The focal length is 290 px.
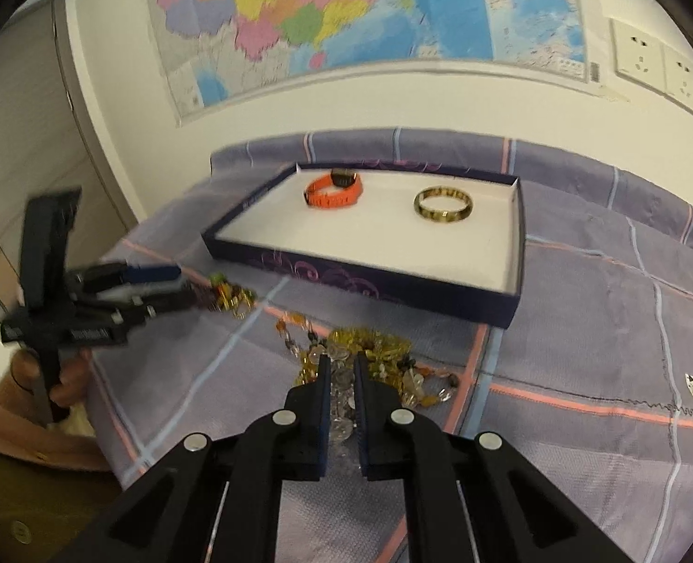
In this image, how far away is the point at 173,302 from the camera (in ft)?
0.61

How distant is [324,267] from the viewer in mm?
209

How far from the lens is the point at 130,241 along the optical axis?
1.317 ft

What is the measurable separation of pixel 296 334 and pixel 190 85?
0.71m

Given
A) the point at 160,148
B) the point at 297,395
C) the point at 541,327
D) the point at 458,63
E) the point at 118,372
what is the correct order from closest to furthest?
the point at 297,395 < the point at 541,327 < the point at 118,372 < the point at 458,63 < the point at 160,148

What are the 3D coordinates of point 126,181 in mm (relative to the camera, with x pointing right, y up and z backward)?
(-1090, 515, -1047)

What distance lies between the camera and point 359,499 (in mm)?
109

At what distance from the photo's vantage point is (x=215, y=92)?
501 millimetres

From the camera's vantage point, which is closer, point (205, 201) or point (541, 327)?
point (541, 327)

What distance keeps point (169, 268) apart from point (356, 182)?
22.0 centimetres

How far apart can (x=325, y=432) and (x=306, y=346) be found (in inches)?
4.46

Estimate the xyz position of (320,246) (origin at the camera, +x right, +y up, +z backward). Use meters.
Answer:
(-0.024, 0.033, -0.267)

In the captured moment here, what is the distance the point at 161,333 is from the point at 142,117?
953mm

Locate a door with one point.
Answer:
(21, 156)

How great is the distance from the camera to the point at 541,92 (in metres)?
0.25

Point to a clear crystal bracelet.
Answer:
(345, 390)

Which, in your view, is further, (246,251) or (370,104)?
(370,104)

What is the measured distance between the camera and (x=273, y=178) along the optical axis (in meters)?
0.36

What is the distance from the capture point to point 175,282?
24.5 centimetres
